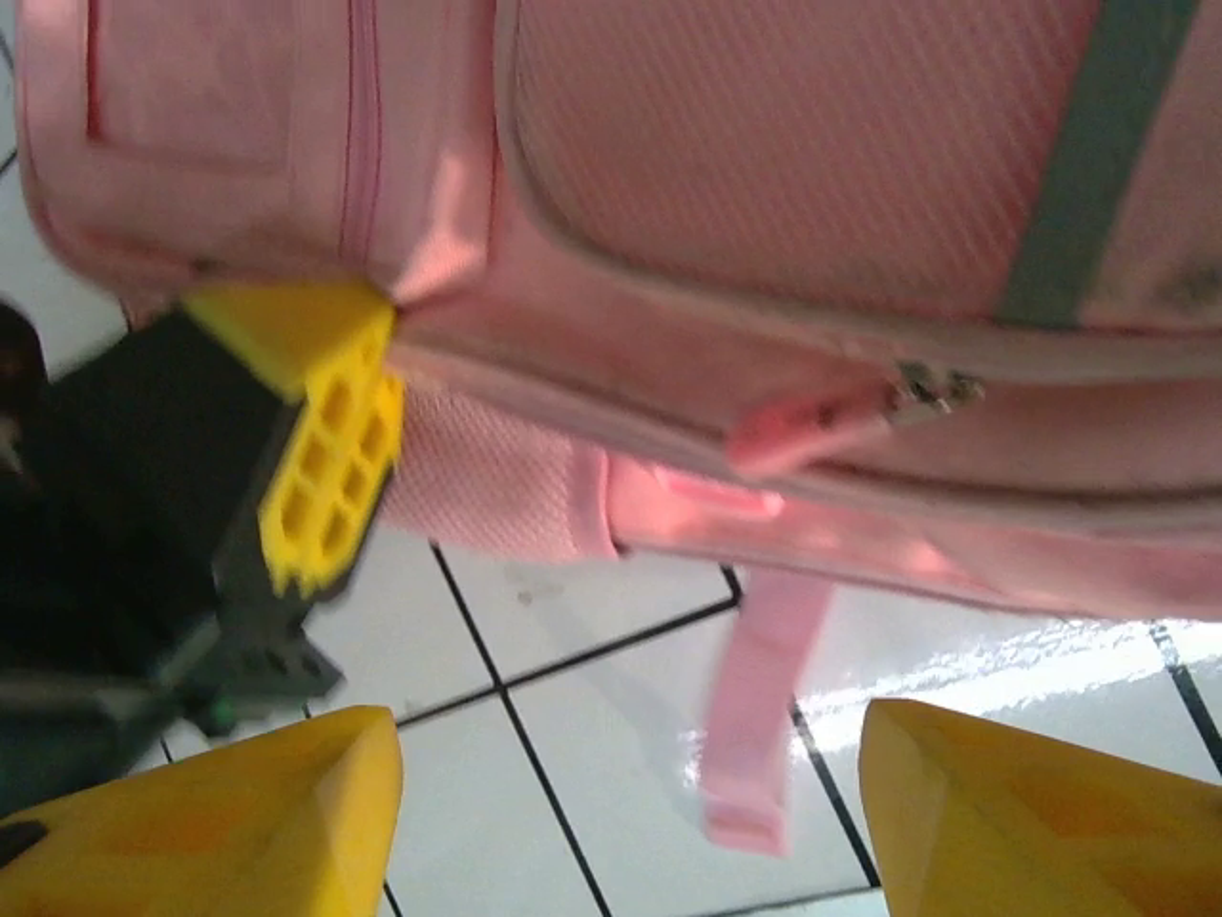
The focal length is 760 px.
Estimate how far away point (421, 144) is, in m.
0.160
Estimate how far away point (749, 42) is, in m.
0.127
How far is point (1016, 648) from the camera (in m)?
0.207
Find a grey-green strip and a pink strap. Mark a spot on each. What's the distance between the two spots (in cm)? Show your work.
Grey-green strip: pixel (1138, 37), depth ≈ 10.5 cm
Pink strap: pixel (787, 602), depth ≈ 22.9 cm
Gap in the image plane ≈ 10.4 cm
Depth gap = 22.9 − 10.5 = 12.4 cm
Total distance = √(gap in the image plane² + depth gap²) = √(10.4² + 12.4²) = 16.2 cm
